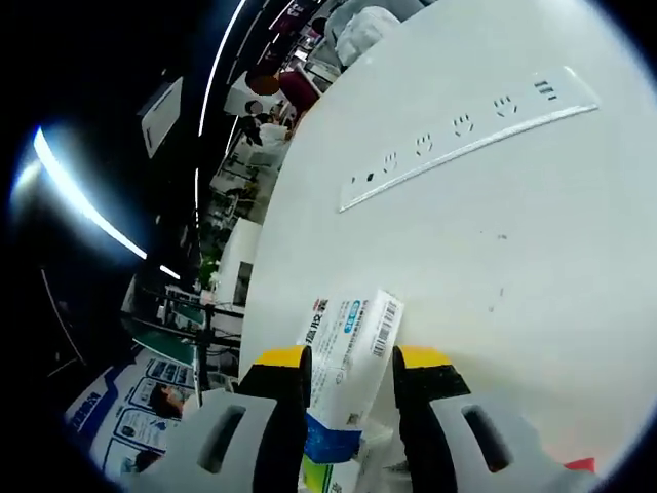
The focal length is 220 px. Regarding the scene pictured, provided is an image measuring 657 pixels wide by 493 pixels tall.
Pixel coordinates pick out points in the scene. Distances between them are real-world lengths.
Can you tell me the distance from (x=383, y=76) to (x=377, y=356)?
0.432m

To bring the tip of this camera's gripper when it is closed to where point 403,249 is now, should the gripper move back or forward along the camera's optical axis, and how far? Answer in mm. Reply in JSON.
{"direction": "forward", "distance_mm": 44}

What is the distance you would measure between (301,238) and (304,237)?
0.014 m

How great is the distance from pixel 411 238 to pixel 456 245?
42mm

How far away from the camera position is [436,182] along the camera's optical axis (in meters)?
0.161

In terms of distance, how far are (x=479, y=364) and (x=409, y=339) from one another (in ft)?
0.185

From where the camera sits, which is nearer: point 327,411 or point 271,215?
point 327,411

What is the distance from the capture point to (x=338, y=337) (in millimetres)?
139

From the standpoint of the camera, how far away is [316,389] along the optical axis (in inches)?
4.82

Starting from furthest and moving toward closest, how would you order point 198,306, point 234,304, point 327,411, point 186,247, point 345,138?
point 186,247
point 234,304
point 198,306
point 345,138
point 327,411

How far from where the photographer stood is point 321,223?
30.8cm

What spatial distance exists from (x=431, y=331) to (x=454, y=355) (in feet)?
0.079

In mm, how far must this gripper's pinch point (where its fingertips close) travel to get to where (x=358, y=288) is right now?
78

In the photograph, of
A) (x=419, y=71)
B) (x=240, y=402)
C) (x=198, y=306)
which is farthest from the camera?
(x=198, y=306)

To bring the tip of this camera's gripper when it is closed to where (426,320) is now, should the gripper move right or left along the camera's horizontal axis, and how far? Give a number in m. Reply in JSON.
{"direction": "right", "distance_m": 0.039}

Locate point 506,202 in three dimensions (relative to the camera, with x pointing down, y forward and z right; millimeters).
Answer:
(-30, 109, 97)

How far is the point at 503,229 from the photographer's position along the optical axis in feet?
0.356

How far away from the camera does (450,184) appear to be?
15.0cm

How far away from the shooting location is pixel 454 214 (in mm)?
141

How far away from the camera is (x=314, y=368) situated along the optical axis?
0.137 metres

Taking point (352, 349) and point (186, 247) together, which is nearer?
point (352, 349)

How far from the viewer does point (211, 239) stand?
434.4 cm

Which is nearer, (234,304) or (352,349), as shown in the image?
(352,349)

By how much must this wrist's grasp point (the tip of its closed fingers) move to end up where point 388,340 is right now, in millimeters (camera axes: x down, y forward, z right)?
(5, 7, 13)

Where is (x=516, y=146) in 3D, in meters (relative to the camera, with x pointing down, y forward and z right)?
(-0.073, 0.106, 0.115)

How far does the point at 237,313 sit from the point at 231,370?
943mm

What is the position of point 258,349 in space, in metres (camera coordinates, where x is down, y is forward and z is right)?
(0.217, 0.408, -0.204)
